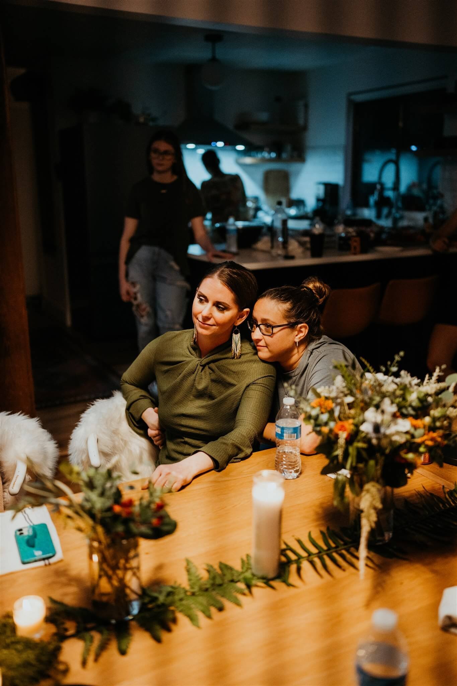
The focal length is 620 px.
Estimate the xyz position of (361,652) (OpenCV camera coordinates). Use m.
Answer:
(0.19, 0.44, 0.89)

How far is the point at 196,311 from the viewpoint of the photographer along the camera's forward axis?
1.84 m

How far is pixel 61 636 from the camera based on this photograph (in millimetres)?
1059

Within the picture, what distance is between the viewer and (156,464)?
1.99 m

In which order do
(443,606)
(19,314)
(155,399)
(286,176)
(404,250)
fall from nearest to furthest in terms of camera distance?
1. (443,606)
2. (155,399)
3. (19,314)
4. (404,250)
5. (286,176)

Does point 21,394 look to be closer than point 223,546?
No

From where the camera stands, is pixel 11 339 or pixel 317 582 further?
pixel 11 339

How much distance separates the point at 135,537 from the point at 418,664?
51 centimetres

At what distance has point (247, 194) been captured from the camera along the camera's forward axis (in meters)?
8.02

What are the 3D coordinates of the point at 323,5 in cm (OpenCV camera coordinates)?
(48, -170, 311)

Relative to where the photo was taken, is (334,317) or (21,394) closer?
(21,394)

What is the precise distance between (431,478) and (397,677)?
0.81 m

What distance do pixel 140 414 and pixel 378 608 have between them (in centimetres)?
100

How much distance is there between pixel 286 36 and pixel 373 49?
11.8 feet

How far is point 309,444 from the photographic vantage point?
67.8 inches

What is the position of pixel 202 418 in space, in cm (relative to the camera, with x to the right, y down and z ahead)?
(-8, 23, 185)

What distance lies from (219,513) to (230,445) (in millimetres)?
257

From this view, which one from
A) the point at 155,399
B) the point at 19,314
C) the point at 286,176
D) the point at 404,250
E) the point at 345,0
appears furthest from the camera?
the point at 286,176

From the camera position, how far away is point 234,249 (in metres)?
4.15

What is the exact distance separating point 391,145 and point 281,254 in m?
3.18

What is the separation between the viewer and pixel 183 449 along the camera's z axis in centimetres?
188

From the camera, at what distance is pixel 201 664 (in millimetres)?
1014

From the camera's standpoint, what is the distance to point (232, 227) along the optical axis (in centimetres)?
420
